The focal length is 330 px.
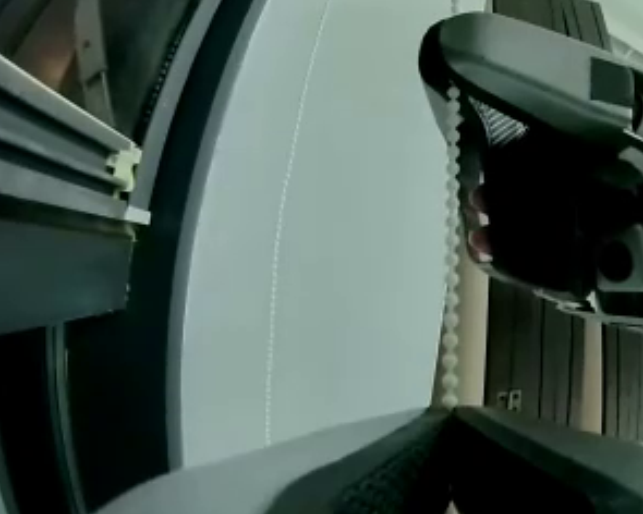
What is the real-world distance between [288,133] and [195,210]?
0.358ft

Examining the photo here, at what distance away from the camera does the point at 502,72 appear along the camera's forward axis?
0.282ft

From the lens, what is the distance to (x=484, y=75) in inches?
3.52

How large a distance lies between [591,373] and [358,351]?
450 millimetres

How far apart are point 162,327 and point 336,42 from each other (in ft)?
1.03

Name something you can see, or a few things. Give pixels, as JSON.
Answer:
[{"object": "chain", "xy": [450, 247]}]

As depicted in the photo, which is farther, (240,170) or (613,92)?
(240,170)

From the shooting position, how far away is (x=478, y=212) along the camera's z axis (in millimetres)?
135

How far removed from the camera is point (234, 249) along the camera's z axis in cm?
31.1

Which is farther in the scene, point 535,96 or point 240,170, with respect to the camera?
point 240,170

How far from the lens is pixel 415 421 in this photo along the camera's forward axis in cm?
9.2

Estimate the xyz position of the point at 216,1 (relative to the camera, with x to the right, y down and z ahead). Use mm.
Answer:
(-114, -233, 275)

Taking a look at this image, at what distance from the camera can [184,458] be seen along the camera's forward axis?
1.000 ft

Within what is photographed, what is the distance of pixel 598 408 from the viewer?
16.22 inches

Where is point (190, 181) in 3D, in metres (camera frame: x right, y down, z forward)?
(-0.114, -0.063, 0.291)

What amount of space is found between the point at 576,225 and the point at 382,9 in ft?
1.07

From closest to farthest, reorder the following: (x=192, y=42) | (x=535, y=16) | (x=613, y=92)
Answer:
(x=613, y=92) → (x=192, y=42) → (x=535, y=16)

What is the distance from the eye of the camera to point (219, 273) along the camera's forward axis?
0.31 meters
